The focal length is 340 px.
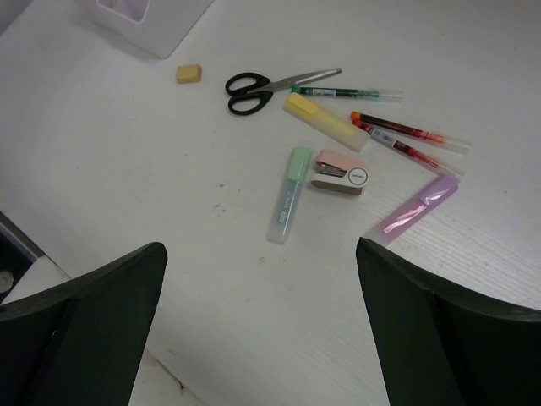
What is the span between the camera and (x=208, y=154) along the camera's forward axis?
17.38 inches

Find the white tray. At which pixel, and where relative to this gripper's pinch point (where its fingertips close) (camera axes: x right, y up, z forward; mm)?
[152, 34], offset (-160, 256, 309)

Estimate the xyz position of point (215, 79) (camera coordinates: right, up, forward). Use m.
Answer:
(-0.080, 0.178, 0.474)

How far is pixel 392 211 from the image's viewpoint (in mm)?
378

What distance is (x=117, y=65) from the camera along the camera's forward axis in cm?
51.7

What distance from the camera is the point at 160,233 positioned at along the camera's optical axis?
42.2 centimetres

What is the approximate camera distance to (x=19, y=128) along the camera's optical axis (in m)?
0.52

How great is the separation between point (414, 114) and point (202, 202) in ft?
0.93

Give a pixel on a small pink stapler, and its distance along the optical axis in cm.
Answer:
(341,172), 38.0 cm

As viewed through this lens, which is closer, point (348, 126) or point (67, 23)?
point (348, 126)

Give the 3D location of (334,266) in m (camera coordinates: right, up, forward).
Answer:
(0.069, -0.068, 0.372)

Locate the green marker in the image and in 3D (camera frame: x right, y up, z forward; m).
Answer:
[287, 205], at (0.018, -0.001, 0.391)

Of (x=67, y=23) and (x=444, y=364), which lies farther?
(x=67, y=23)

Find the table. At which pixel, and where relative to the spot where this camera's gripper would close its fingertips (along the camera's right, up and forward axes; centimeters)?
(152,186), offset (-15.4, 4.4, 29.4)

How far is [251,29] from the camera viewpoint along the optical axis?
48.9cm

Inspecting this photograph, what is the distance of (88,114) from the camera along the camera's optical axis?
499 mm

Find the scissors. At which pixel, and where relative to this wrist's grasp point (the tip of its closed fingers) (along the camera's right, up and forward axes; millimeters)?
(270, 87), offset (4, 178, 301)

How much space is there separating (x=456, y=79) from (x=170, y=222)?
39.9cm

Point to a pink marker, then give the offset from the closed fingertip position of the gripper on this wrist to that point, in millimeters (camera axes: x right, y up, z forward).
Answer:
(418,207), offset (167, 17, 218)

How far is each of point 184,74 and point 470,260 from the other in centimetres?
43.2

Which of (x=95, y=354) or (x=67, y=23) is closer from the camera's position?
(x=95, y=354)

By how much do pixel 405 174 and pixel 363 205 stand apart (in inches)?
2.37

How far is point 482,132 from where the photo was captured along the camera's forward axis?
0.38 m
